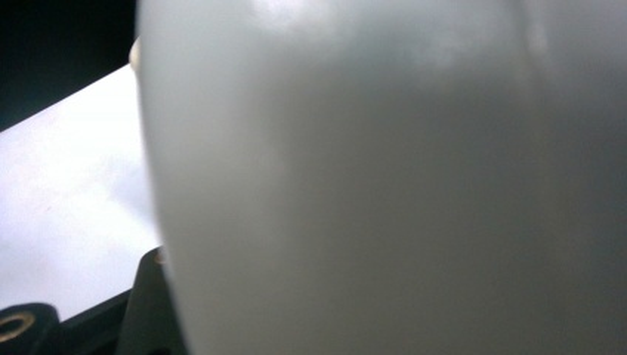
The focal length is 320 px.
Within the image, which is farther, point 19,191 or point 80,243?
point 19,191

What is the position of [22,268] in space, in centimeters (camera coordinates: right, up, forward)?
(-27.0, -8.5, 29.7)

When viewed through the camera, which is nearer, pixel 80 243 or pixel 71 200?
pixel 80 243

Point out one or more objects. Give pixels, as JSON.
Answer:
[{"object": "bottle wall", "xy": [385, 184]}]

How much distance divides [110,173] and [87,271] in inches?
4.58

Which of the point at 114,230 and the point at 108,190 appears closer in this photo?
the point at 114,230

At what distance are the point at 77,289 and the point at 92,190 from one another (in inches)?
4.42

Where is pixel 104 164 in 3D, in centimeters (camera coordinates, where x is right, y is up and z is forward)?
(-24.4, 1.4, 37.3)

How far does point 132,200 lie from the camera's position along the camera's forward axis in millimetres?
345

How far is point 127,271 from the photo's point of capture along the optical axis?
0.298m

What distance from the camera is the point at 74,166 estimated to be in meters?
0.370

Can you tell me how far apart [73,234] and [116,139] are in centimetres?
13.1

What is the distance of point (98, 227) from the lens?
1.066 feet

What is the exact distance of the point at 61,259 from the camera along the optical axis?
303 millimetres

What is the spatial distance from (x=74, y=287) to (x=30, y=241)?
7.6 cm

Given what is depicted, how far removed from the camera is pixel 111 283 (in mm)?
291

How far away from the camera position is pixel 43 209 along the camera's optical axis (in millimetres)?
335

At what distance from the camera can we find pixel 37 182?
1.164ft
